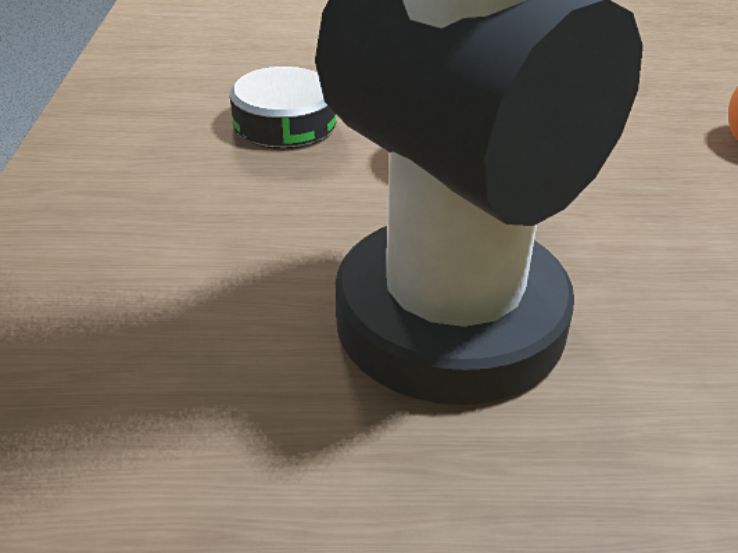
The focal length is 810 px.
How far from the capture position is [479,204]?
1.204 feet

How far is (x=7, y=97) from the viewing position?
2572 mm

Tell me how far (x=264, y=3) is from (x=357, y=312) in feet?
1.829

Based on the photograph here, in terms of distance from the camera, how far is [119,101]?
709 millimetres

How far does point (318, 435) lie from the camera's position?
42.5 centimetres

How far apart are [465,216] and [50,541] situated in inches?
9.61

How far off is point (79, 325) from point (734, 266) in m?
0.425

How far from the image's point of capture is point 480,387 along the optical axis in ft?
1.407

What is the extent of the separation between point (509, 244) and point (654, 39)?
54.1cm

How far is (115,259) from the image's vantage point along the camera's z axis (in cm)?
53.9

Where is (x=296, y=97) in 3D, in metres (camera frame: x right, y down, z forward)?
(-0.057, -0.141, 0.646)

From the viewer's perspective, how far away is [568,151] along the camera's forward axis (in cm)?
36.9

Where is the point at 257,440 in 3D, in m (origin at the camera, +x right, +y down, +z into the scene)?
(-0.057, 0.085, 0.423)

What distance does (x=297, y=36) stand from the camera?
825 mm

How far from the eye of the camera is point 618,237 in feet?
1.851

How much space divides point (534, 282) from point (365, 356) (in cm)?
11.0

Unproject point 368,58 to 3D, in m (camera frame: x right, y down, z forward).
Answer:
(0.000, -0.099, 0.369)
